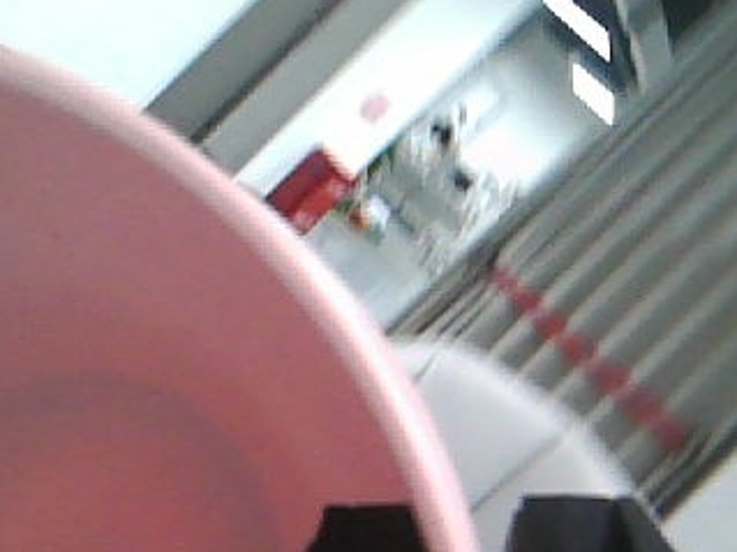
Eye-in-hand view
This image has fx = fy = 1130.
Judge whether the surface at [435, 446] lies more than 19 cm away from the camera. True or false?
False.

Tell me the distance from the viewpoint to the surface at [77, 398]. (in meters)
0.160 m.

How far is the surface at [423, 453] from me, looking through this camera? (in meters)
0.099 m.

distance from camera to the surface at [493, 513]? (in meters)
1.055 m.

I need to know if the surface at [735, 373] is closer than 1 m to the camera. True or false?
False.

